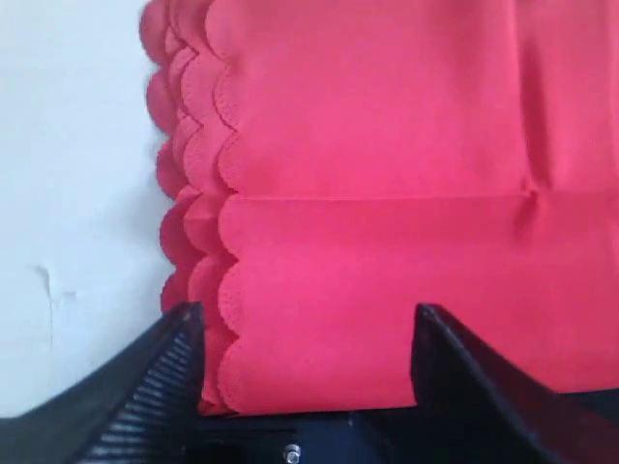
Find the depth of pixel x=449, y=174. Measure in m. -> I'd say 0.264 m.
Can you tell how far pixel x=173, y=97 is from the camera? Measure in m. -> I'd estimate 0.252 m.
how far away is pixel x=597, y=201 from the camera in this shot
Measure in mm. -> The camera is 271 mm from pixel x=597, y=201.
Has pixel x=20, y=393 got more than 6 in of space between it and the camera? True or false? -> True.
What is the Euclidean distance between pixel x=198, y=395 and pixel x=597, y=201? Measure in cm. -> ~25.1 cm
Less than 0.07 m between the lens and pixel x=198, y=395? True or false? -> False.
